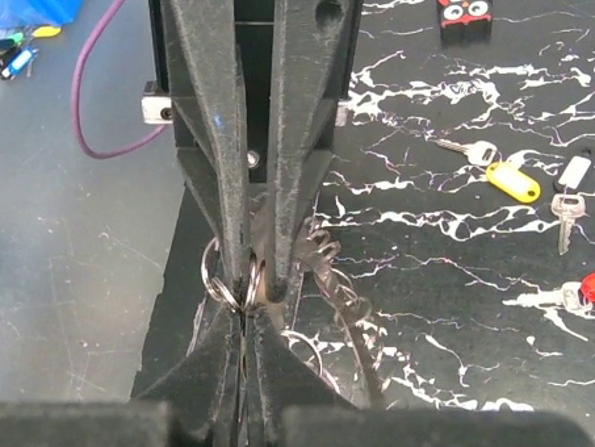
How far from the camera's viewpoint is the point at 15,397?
1.723ft

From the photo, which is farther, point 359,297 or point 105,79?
point 105,79

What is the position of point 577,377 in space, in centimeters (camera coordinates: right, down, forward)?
(21.1, 11.7, 40.3)

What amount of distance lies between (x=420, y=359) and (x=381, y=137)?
221mm

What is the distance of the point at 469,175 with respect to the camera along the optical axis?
48.9 centimetres

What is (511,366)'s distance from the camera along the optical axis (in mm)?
418

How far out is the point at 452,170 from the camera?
49.5 cm

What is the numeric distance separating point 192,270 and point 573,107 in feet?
1.276

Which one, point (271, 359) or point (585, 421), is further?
point (585, 421)

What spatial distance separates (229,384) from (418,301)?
39.0 centimetres

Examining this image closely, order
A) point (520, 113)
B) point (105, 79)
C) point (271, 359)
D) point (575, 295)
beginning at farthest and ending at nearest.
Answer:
point (105, 79), point (520, 113), point (575, 295), point (271, 359)

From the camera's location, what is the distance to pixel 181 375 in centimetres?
8.9

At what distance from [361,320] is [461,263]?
0.099m

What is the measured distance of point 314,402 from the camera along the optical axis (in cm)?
7.9

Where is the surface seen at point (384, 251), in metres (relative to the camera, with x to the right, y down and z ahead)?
(0.078, 0.026, 0.481)

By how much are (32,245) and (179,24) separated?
0.550 m

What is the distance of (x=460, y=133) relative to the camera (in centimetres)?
50.9

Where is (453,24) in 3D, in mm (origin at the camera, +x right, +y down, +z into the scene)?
(155, -199, 539)

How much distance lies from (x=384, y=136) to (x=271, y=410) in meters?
0.479

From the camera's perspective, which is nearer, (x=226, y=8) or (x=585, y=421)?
(x=226, y=8)

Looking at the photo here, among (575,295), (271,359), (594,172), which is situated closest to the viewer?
(271,359)

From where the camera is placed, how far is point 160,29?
0.523 feet

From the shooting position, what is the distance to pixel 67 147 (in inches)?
25.53
